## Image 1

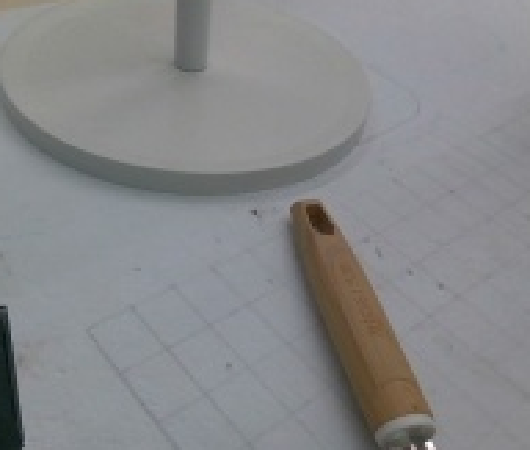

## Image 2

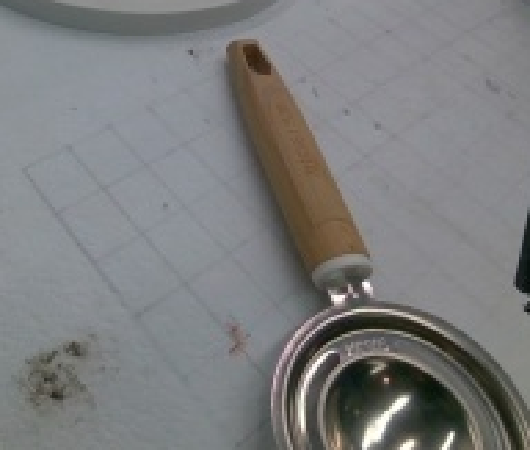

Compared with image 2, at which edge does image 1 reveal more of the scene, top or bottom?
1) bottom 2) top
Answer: 2
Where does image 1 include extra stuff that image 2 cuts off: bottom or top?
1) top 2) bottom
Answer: 1
